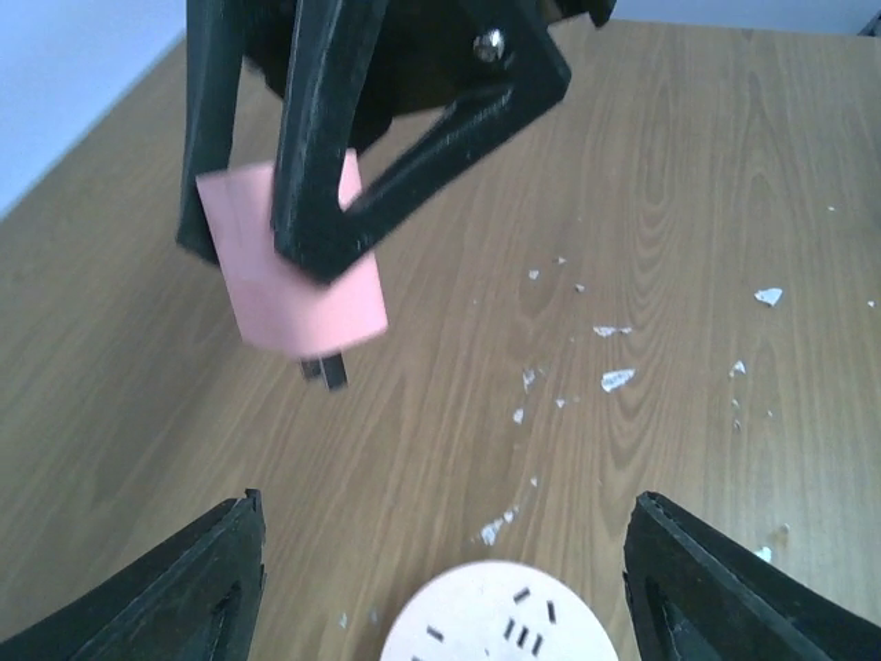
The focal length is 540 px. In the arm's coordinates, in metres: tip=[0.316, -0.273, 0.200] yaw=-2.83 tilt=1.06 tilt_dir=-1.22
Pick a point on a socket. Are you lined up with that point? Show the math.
Socket: at (493, 609)
Spot straight below the gripper: (473, 635)
Gap right in the picture ≈ 0.009 m
Gap up in the picture ≈ 0.010 m
Picture right, in the arm's axes = (cos(yaw), sin(yaw)) = (cos(-2.83), sin(-2.83)) = (-0.952, -0.307)
Picture up, in the arm's axes = (-sin(yaw), cos(yaw)) = (0.307, -0.952)
Move = gap right · picture right + gap up · picture up = 0.009 · (-0.952, -0.307) + 0.010 · (0.307, -0.952) = (-0.005, -0.012) m
Target = tip + move = (0.316, -0.273) + (-0.005, -0.012) = (0.311, -0.285) m
Length of the move = √((-0.005)² + (-0.012)²) = 0.013 m
Lined up (within 0.02 m)? 0.013 < 0.02, so yes
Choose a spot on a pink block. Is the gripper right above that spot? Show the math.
Pink block: at (298, 317)
Spot straight below the gripper: (473, 635)
Gap right in the picture ≈ -0.031 m
Gap up in the picture ≈ 0.046 m
Picture right, in the arm's axes = (cos(yaw), sin(yaw)) = (cos(-2.83), sin(-2.83)) = (-0.952, -0.307)
Picture up, in the arm's axes = (-sin(yaw), cos(yaw)) = (0.307, -0.952)
Move = gap right · picture right + gap up · picture up = -0.031 · (-0.952, -0.307) + 0.046 · (0.307, -0.952) = (0.044, -0.034) m
Target = tip + move = (0.316, -0.273) + (0.044, -0.034) = (0.360, -0.307) m
Length of the move = √(0.044² + (-0.034)²) = 0.056 m
Lined up (within 0.02 m)? 0.056 ≥ 0.02, so no
